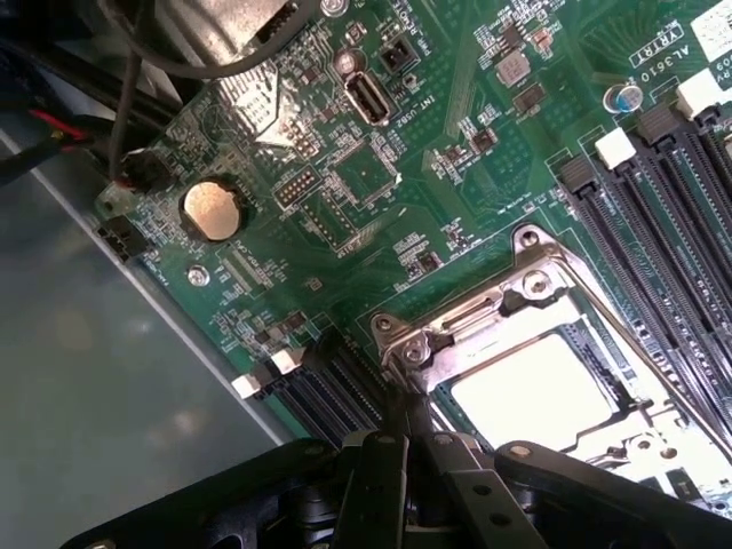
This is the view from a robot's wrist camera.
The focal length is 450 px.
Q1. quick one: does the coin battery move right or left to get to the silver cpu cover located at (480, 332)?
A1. right

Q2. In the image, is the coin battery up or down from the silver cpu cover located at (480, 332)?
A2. up

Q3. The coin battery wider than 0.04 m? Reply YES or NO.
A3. NO

